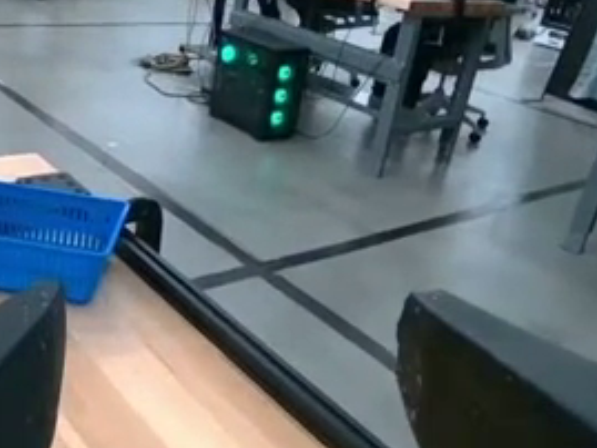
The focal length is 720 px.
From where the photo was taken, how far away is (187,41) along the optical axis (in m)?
5.026

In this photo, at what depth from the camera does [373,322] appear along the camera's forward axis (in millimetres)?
2326

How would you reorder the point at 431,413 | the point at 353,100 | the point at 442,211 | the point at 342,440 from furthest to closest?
the point at 353,100 > the point at 442,211 > the point at 342,440 > the point at 431,413

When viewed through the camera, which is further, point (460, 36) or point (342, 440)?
point (460, 36)

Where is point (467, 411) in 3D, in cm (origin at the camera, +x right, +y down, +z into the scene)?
(1.9, 2.2, 9.0)

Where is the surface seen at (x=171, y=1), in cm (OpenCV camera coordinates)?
(-106.0, -186.2, 583.1)

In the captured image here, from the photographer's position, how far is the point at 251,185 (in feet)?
10.275

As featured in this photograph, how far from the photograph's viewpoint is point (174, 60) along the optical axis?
4.566 metres

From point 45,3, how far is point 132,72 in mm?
1702

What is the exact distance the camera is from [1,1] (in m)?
5.306

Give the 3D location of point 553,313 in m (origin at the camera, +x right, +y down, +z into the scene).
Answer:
(0.843, 0.300, 2.645)

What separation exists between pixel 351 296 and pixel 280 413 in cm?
193.0

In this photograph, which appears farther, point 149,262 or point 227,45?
point 227,45

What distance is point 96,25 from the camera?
16.980 feet

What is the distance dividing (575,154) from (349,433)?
168.48 inches

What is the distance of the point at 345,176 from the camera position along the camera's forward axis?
3464mm

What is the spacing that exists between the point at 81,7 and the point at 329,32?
258.9 centimetres

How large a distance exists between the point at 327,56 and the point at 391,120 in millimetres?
464

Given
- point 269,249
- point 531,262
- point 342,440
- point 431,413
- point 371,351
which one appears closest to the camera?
point 431,413

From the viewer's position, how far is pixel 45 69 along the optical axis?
4.073m

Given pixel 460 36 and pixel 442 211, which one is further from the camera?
pixel 460 36

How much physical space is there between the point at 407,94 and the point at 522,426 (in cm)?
357.4

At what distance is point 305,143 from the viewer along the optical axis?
375.1cm
